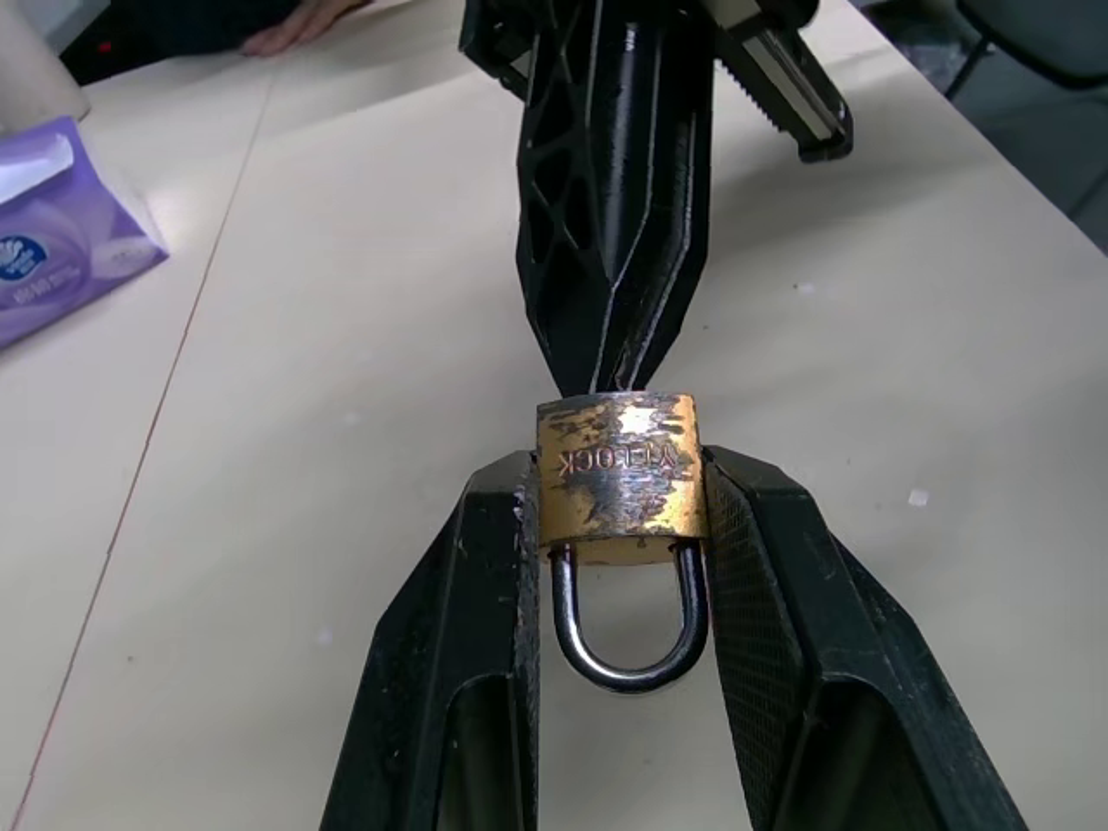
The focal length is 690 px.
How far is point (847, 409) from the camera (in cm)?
21.4
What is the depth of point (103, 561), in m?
0.26
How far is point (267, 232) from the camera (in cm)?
38.7
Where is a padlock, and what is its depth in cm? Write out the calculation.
Location: (620, 468)
Edge pixels: (623, 392), (623, 691)
Size in the image = 691 - 392 = 299 px
Real size ~ 4.0 cm
Depth = focal length * real size / size in the image = 690 * 4.0 / 299 = 9.2 cm
